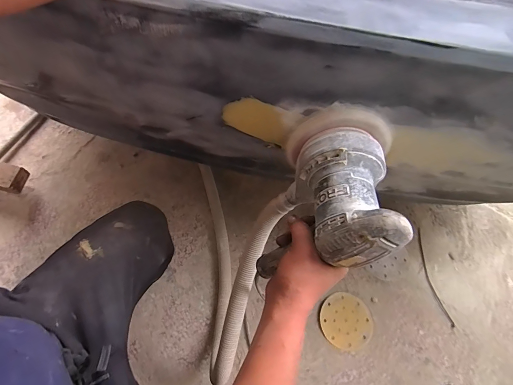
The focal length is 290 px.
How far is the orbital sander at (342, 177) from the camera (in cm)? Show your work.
Edges: (329, 107), (371, 262)
Physical size ≈ 21.9 cm
Apparent size = √((371 − 329)² + (262 − 107)²) = 161 px
Depth = focal length × physical size / apparent size = 290 × 21.9 / 161 = 39.4 cm
